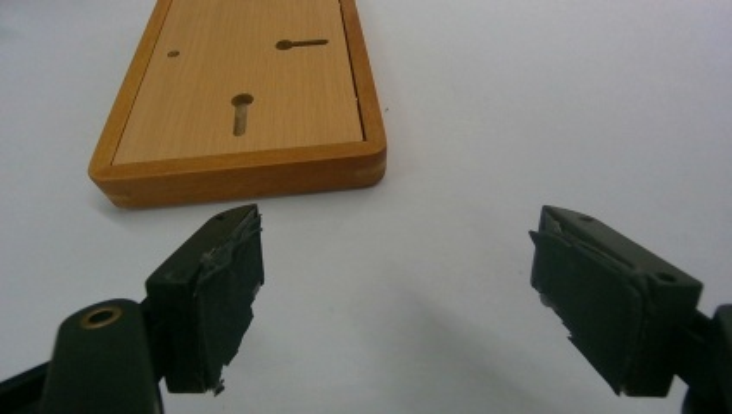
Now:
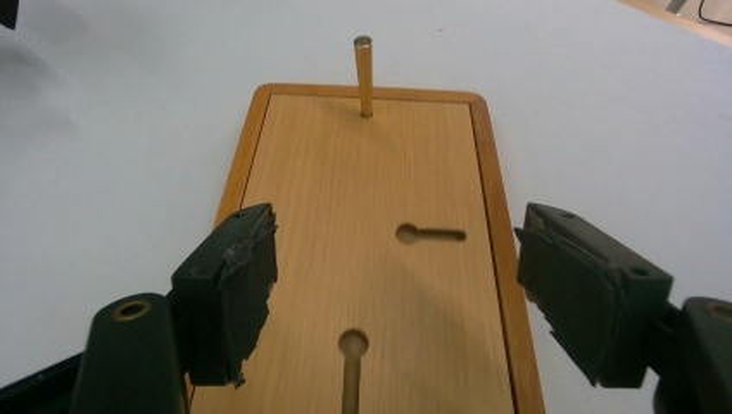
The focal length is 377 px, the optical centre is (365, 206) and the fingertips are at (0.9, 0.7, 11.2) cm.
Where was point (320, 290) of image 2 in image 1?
[217, 80]
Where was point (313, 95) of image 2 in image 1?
out of view
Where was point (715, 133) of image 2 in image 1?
out of view
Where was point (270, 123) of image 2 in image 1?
[176, 3]
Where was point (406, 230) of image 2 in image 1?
[283, 43]
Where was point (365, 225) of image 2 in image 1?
[251, 44]
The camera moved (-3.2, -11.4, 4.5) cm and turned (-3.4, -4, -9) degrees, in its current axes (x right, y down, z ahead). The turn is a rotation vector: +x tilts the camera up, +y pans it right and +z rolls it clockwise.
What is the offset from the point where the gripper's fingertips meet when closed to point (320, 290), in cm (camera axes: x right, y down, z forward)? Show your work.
Same point in image 1: (217, 80)
Lens distortion: small
Corrected for the turn = (217, 80) rotated by (3.4, 4, 9) degrees = (267, 38)
Disparity in y = 38 - 290 = -252 px
Pixels from centre = 38 - 206 = -168 px
Depth = (focal length * move down - pixels from centre * move ahead) / disparity = (377 * (-11.4) - (-168) * 4.5) / (-252) = (-4297.8 - (-756)) / (-252) = -3541.8 / (-252) = 14.1 cm
Right of the camera = (x - centre x) * depth / focal length = (320 - 365) * 14.1 / 377 = -1.7 cm
Down from the camera = (y - centre y) * depth / focal length = (290 - 206) * 14.1 / 377 = 3.1 cm
From the fingertips = (right, down, depth) - fingertips = (-1.7, 3.1, 14.1) - (0.9, 0.7, 11.2) = (-2.6, 2.4, 2.9) cm
Is that point where the fingertips would close? no
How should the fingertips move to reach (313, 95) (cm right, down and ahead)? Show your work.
Same point in image 1: out of view, so can't triangulate
Depth ≈ 19.2 cm
Right of the camera = (x - centre x) * depth / focal length = (313 - 365) * 19.2 / 377 = -2.6 cm
Down from the camera = (y - centre y) * depth / focal length = (95 - 206) * 19.2 / 377 = -5.7 cm
From the fingertips = (right, down, depth) - fingertips = (-2.6, -5.7, 19.2) - (0.9, 0.7, 11.2) = (-3.5, -6.4, 8.0) cm
Is that point where the fingertips would close? no
